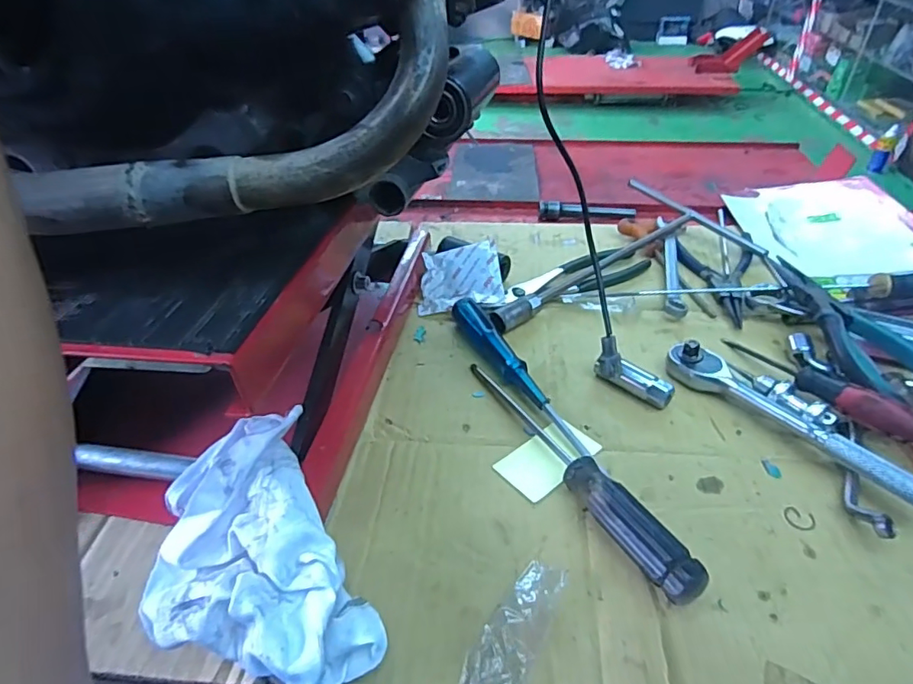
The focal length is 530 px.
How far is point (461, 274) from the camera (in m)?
0.540
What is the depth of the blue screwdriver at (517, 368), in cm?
44.3
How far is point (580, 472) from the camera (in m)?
0.361
